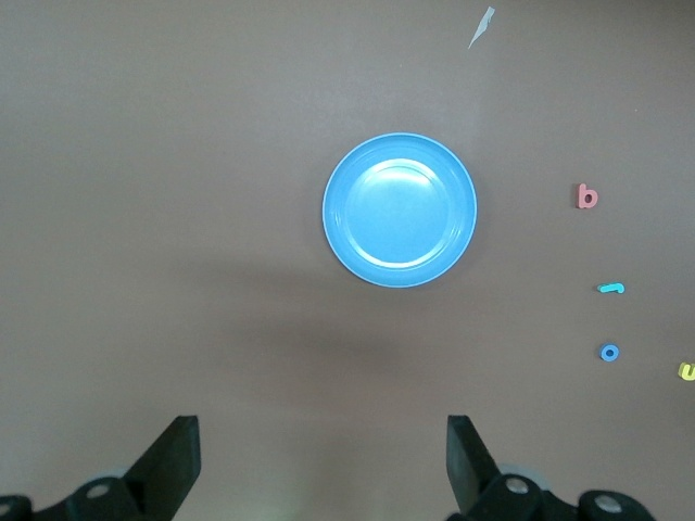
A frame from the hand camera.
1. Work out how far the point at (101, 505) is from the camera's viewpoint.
about 3.9 inches
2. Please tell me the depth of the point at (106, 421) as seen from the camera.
about 23.9 inches
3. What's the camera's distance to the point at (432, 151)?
about 21.1 inches
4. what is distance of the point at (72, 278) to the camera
about 22.5 inches
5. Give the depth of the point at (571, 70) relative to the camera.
about 20.9 inches
